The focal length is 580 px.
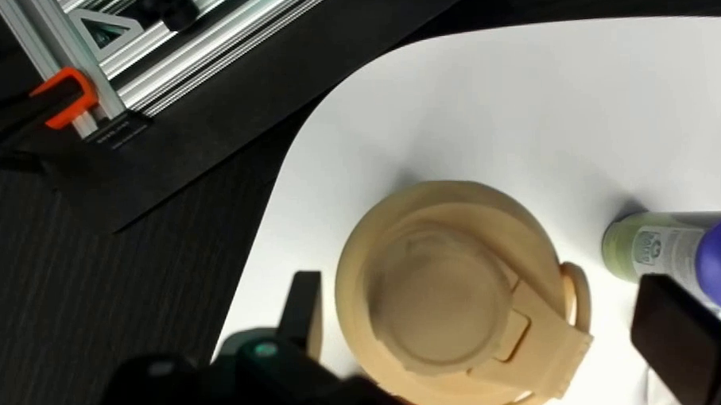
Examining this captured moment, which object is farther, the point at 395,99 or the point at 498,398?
the point at 395,99

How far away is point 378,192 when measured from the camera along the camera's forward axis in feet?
1.393

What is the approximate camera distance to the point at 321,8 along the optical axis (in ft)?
1.404

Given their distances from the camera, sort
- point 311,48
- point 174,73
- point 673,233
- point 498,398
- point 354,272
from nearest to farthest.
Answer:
point 498,398 < point 354,272 < point 673,233 < point 174,73 < point 311,48

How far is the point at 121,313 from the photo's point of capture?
1193mm

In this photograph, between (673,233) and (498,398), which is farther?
(673,233)

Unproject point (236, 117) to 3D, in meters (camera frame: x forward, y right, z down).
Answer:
(0.430, -0.090, -0.062)

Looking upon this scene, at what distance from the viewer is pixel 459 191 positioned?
0.209 meters

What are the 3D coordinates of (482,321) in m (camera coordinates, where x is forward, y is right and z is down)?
(0.160, 0.034, 0.033)

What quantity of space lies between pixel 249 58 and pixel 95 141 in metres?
0.121

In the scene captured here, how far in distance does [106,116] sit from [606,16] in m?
1.119

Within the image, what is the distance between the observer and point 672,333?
13.7 cm

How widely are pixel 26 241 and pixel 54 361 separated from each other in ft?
0.840

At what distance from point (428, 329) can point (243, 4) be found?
1.005 feet

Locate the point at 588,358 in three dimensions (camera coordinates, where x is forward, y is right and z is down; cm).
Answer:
(41.4, 16.5, 11.3)

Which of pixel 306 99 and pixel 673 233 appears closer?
pixel 673 233

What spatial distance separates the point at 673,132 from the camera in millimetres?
415

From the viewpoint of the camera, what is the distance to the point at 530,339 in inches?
7.05

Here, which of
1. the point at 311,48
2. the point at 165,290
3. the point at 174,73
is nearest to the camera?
the point at 174,73

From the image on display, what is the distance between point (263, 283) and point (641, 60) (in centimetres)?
31.4

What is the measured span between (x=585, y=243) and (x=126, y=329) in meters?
1.033

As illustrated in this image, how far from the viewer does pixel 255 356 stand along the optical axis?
4.38 inches

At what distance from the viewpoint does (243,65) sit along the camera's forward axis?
430 mm
